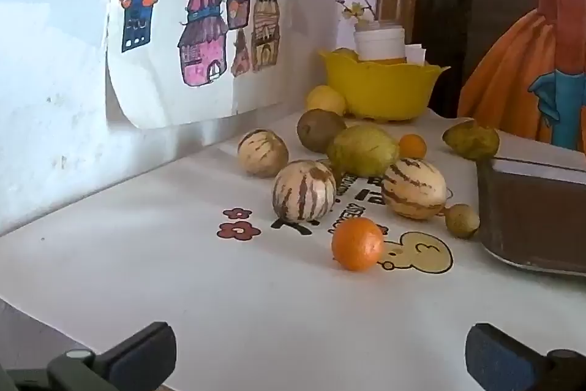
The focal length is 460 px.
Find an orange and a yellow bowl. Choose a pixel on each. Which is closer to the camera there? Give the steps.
Orange: pixel (357, 244), depth ≈ 27.7 cm
Yellow bowl: pixel (381, 87), depth ≈ 66.8 cm
Depths: 27.7 < 66.8
Answer: orange
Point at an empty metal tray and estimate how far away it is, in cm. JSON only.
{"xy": [574, 221], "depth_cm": 41.0}
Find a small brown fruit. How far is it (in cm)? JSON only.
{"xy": [462, 219], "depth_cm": 34.2}
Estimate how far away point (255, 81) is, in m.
0.560
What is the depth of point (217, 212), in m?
0.351
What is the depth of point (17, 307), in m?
0.208
